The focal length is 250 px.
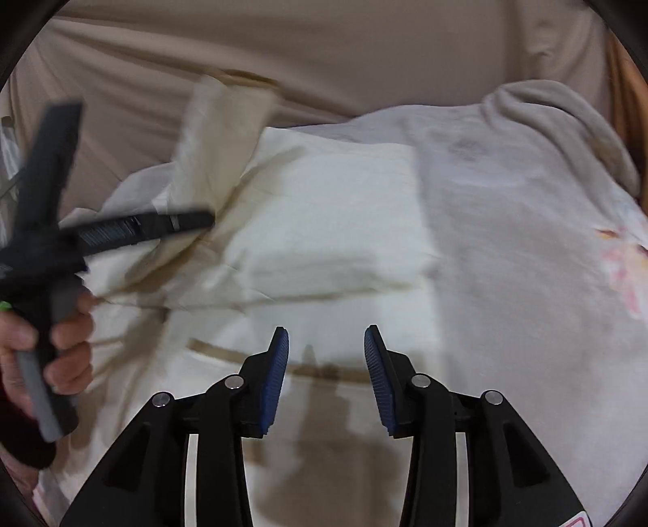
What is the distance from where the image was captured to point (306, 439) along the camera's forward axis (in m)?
0.127

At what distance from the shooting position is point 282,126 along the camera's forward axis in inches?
17.14

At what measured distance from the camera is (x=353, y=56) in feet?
1.006

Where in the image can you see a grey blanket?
[567,118]

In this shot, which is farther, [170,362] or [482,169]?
[482,169]

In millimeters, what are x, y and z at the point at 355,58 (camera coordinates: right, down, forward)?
(51, -362, 311)

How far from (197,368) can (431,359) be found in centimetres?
18.2

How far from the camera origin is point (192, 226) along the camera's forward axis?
15.0 cm

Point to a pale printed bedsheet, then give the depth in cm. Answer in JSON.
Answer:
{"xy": [527, 251], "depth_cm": 18.9}

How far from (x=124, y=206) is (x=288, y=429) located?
24.68 inches

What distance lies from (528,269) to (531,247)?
31mm

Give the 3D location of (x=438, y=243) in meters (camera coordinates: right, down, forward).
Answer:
(0.108, -0.027, 0.223)

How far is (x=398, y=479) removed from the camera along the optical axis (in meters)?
0.101

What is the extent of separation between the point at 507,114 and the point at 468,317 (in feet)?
1.231

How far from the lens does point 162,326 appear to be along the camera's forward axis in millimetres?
221

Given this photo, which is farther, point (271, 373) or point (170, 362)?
point (170, 362)

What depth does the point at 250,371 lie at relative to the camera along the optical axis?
0.084m

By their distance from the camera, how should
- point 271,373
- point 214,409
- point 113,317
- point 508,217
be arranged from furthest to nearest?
point 113,317 → point 508,217 → point 271,373 → point 214,409

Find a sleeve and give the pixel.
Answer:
(219, 134)

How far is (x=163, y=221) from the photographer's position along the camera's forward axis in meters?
0.116
